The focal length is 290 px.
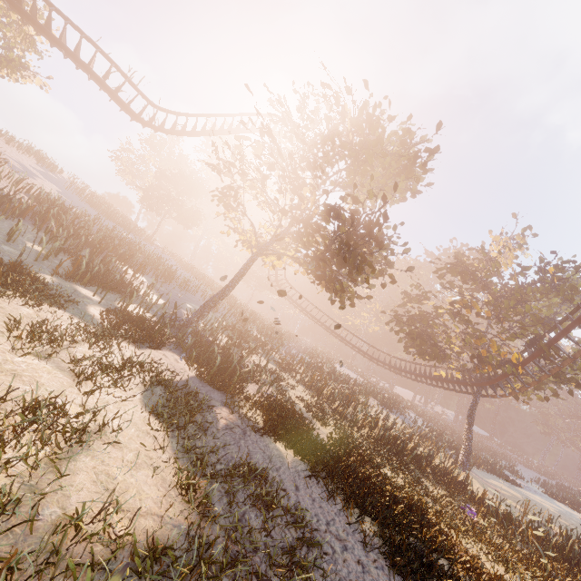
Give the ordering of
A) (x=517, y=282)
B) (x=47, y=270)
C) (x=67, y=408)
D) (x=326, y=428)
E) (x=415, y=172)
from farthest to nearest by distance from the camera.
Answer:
(x=517, y=282) > (x=415, y=172) > (x=326, y=428) > (x=47, y=270) > (x=67, y=408)

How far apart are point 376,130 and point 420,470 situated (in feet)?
59.7

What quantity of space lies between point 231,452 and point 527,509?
27.9 metres

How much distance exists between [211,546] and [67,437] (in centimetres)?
263

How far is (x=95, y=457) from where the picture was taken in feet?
14.2

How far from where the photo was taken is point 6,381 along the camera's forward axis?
4891 mm

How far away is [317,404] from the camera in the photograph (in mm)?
16297

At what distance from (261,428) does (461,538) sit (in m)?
8.71

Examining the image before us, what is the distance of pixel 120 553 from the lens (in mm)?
3357

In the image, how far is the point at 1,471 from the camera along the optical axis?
10.5 feet

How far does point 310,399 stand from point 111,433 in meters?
12.5

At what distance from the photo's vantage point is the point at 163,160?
49.5 meters

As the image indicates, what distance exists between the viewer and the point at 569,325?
17.8 m

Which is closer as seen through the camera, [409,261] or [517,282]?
[517,282]

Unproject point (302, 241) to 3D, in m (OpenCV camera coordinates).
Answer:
(0.55, -2.23, 13.12)

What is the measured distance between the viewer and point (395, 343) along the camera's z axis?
67.6 metres

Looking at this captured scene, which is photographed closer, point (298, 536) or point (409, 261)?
point (298, 536)

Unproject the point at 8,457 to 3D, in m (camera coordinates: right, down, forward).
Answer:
(-3.59, 2.12, 3.70)

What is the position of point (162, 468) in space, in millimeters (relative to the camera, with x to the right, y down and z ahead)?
(-2216, 3078, 5012)

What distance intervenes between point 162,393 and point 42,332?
119 inches

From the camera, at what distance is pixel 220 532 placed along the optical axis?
4.42 metres

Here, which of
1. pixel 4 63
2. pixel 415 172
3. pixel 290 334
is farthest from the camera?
pixel 290 334

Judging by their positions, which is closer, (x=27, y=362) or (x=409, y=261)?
(x=27, y=362)
